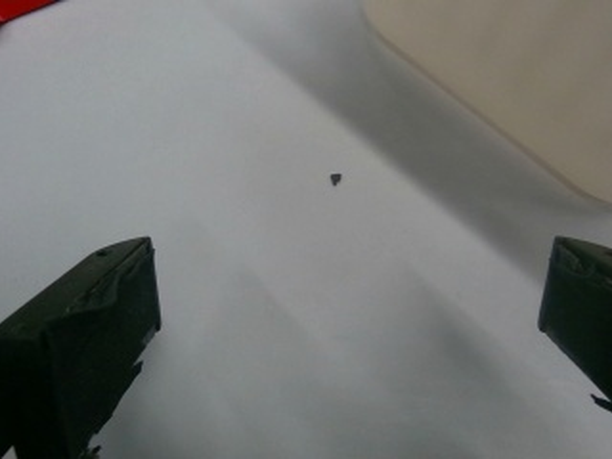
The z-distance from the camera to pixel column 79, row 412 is 0.064m.
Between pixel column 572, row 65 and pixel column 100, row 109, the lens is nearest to pixel column 572, row 65.
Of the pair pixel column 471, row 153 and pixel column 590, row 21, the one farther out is pixel column 471, row 153.
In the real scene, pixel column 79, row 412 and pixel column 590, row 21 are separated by 0.144m, point to point.
